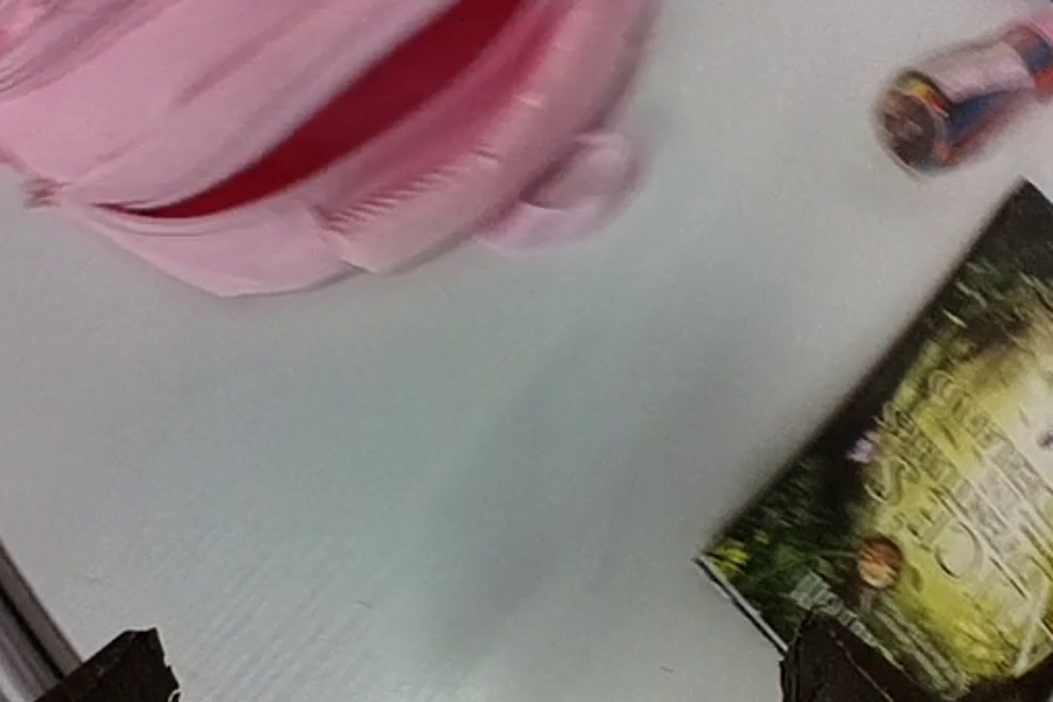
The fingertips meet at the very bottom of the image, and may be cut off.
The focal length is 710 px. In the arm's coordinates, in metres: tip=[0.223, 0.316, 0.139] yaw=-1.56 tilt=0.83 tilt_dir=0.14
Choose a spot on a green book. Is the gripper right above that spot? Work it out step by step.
Green book: at (960, 484)
Spot straight below the gripper: (537, 617)
Offset right in the image ≈ 0.154 m
Offset up in the image ≈ 0.029 m
Image right, in the arm's axes = (cos(yaw), sin(yaw)) = (cos(-1.56), sin(-1.56)) = (0.011, -1.000)
Image up, in the arm's axes = (-sin(yaw), cos(yaw)) = (1.000, 0.011)
Move = offset right · image right + offset up · image up = 0.154 · (0.011, -1.000) + 0.029 · (1.000, 0.011) = (0.031, -0.154) m
Target = tip + move = (0.223, 0.316) + (0.031, -0.154) = (0.254, 0.162) m
Length of the move = √(0.031² + (-0.154)²) = 0.157 m
Lined up (within 0.02 m)? 0.157 ≥ 0.02, so no
